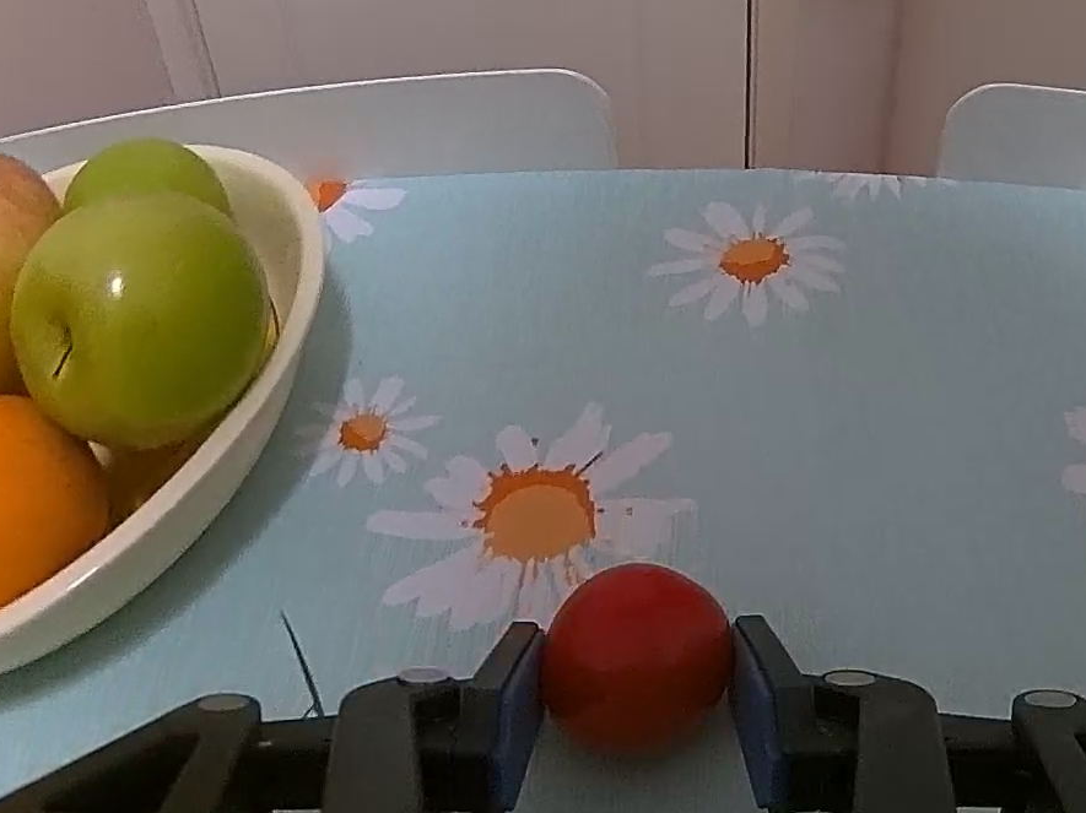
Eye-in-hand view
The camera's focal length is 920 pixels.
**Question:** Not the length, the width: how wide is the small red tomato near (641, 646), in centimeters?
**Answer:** Close to 3.1 centimetres.

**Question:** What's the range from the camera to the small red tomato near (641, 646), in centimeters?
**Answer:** Maybe 13.7 centimetres.

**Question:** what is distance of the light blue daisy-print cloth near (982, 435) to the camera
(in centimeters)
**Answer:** About 20.4 centimetres.

